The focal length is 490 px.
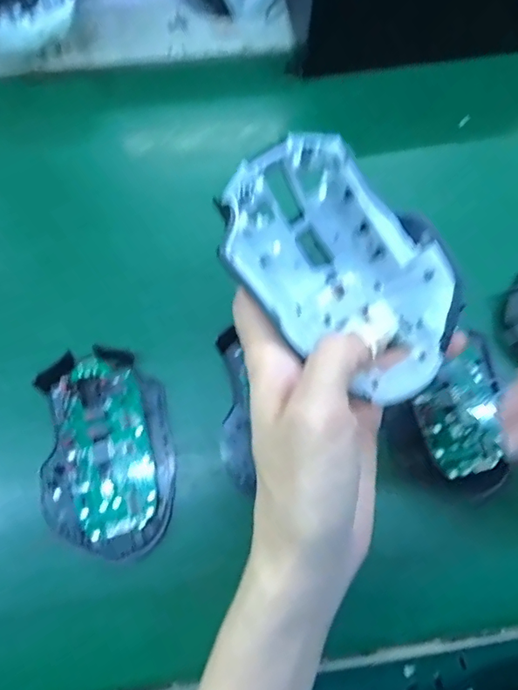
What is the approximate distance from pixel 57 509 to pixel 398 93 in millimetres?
355

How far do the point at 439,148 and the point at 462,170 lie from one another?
0.023 m

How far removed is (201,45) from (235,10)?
3.5 centimetres

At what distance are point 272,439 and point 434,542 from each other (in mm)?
197

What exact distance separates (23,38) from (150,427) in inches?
10.44

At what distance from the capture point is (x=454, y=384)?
0.293m

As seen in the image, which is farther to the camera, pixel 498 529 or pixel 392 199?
pixel 392 199

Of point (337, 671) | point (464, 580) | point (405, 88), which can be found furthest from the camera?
point (405, 88)

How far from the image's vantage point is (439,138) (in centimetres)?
35.6

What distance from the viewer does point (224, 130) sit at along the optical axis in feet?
1.273

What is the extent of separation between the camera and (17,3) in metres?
0.331

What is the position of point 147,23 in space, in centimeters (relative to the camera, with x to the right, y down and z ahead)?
(-8.4, -24.2, 36.7)

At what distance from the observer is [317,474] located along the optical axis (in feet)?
0.540

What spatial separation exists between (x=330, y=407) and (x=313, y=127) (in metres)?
0.274

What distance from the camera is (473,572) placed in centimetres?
30.5

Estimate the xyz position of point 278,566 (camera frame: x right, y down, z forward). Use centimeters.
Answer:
(0.7, 7.9, 17.5)

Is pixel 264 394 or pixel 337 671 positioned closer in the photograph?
pixel 264 394

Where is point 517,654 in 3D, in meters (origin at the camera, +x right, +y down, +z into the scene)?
(0.141, 0.169, 0.265)

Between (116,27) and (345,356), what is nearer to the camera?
(345,356)

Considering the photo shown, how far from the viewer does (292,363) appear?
19.4 centimetres

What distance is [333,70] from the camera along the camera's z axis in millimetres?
348

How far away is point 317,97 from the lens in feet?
1.177

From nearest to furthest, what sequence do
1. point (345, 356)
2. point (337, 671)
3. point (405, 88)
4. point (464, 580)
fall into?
point (345, 356), point (337, 671), point (464, 580), point (405, 88)
